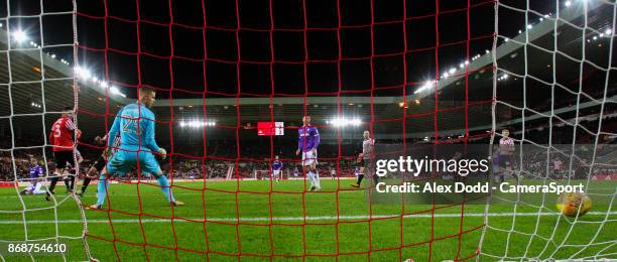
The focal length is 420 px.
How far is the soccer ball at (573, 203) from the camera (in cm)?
453.1
